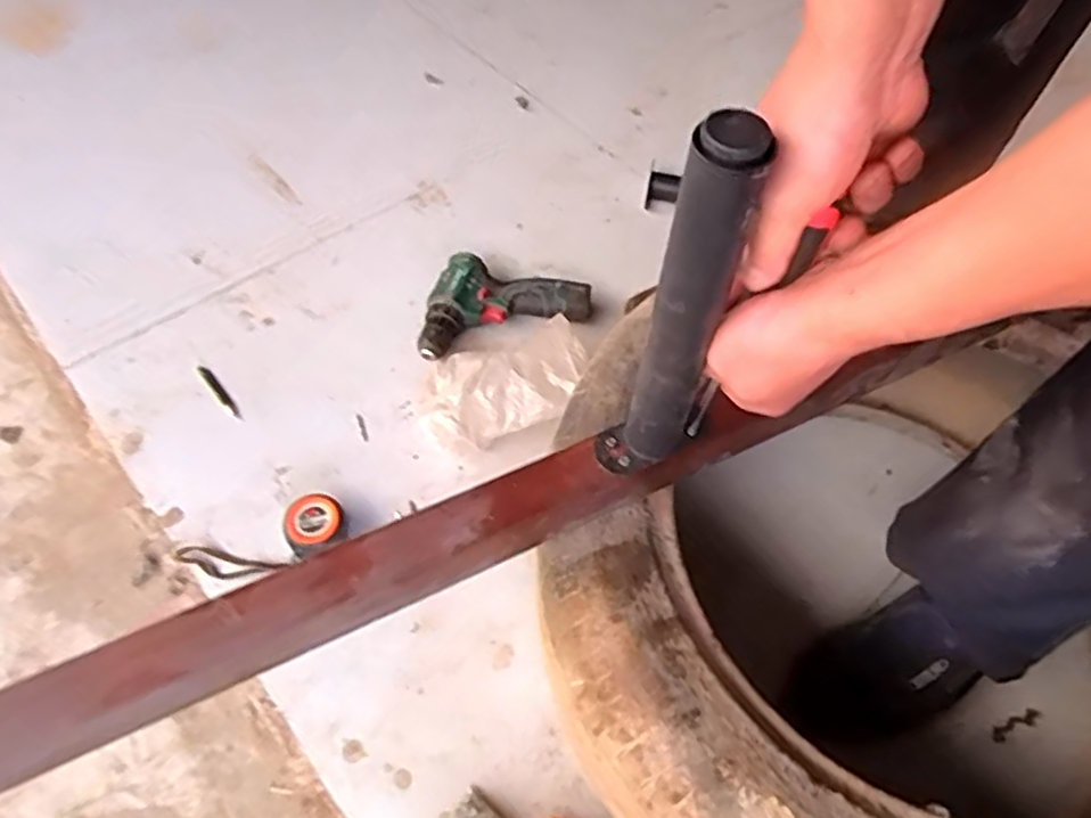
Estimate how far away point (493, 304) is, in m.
0.913
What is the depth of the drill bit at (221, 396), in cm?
89.2
